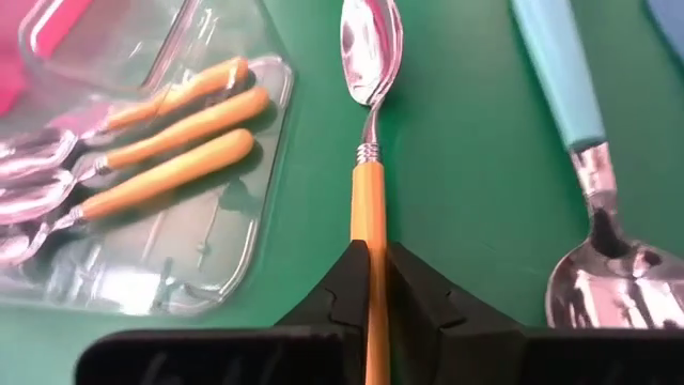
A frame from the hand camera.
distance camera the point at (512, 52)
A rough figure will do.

That's 141 mm.

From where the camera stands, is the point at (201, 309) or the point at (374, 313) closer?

The point at (374, 313), I think.

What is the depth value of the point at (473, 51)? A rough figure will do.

It's roughly 148 mm from the lens.

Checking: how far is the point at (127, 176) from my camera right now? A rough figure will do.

It's roughly 188 mm from the lens.

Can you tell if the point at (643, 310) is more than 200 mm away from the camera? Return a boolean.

False

